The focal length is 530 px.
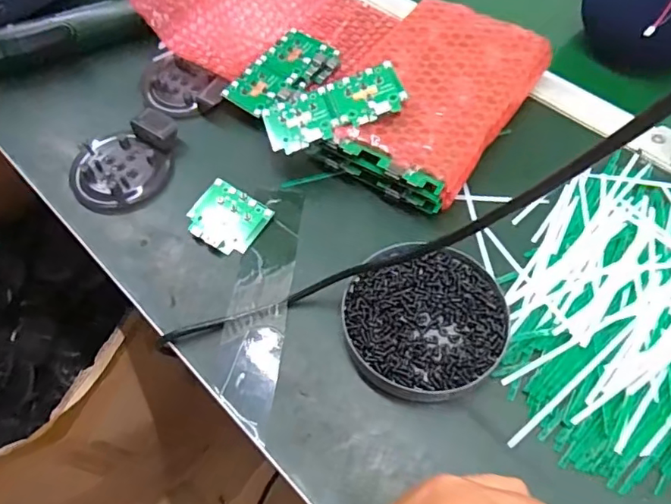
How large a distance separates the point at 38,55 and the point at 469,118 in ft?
1.38

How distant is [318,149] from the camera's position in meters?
0.46

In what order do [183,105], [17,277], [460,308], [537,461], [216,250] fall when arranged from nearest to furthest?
[537,461] < [460,308] < [216,250] < [183,105] < [17,277]

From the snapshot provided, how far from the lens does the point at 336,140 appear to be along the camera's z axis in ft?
1.42

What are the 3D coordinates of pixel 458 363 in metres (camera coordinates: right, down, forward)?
(0.081, 0.074, 0.355)

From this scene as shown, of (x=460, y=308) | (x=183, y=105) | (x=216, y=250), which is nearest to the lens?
(x=460, y=308)

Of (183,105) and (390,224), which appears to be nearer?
(390,224)

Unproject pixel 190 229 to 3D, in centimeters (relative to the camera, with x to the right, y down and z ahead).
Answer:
(-11.9, -1.8, 43.0)

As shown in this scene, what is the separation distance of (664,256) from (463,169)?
0.527 feet

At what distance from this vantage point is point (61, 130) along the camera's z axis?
1.764ft

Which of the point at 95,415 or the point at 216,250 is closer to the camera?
the point at 216,250

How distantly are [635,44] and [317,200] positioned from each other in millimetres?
375

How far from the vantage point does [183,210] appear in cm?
44.4

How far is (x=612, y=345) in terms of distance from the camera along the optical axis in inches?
14.42

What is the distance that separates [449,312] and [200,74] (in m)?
0.35

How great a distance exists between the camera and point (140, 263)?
418 mm

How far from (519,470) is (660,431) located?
9.3 cm

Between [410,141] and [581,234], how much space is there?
5.99 inches

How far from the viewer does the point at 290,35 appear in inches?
21.04

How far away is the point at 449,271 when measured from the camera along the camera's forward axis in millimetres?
388

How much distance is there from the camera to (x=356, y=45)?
557 millimetres

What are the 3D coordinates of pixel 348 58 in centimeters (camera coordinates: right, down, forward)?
(1.3, -19.9, 54.4)

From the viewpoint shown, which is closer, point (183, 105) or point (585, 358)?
point (585, 358)
